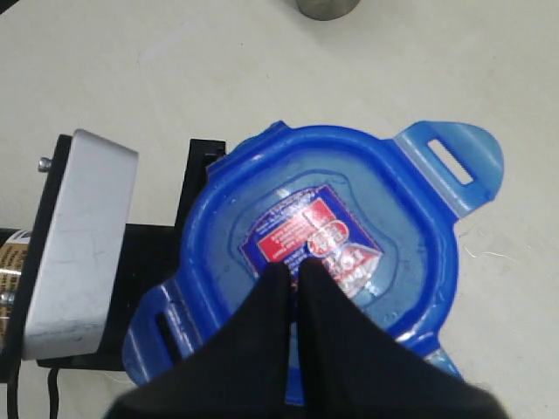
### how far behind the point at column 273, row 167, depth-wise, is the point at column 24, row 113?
0.274 m.

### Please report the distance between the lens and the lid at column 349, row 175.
0.136 m.

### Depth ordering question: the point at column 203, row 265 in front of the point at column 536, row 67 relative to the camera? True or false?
True.

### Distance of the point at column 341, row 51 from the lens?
0.364 m.

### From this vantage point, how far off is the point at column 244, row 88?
0.372 m.

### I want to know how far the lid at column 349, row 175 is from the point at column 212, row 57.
0.293 m.

